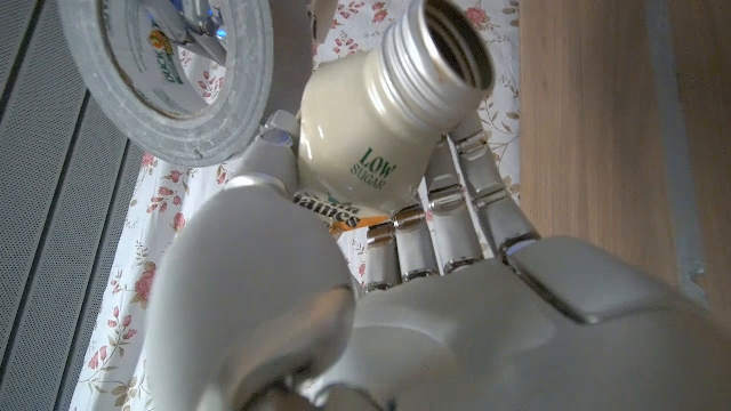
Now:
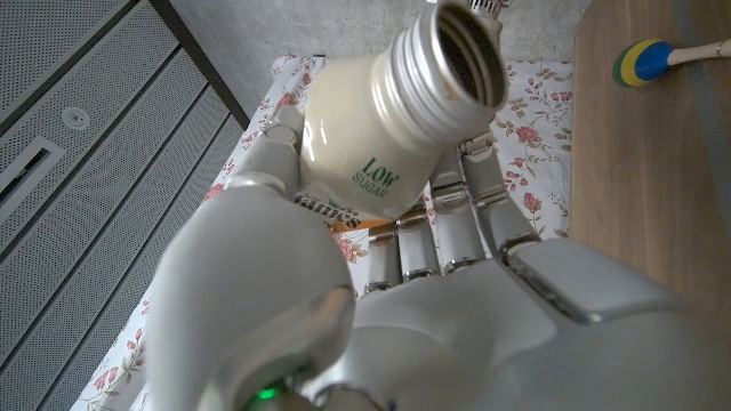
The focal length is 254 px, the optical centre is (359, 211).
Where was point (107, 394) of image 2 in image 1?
[104, 370]
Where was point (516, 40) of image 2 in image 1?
out of view
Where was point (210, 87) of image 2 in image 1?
hidden
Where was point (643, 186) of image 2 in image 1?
[583, 40]
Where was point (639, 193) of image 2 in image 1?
[578, 49]
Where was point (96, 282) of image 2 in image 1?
[64, 281]
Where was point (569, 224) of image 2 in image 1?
[519, 104]
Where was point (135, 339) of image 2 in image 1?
[114, 317]
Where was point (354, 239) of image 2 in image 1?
hidden
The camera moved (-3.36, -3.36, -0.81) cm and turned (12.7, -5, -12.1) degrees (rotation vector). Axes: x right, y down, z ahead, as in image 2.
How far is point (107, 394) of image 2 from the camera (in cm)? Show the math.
Match in image 1: (104, 370)
Lens distortion: small, but non-square pixels can throw off triangulation
Estimated depth: about 47.5 cm
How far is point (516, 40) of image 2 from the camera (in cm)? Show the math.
Match in image 1: out of view, so can't triangulate
Estimated depth: about 78.1 cm
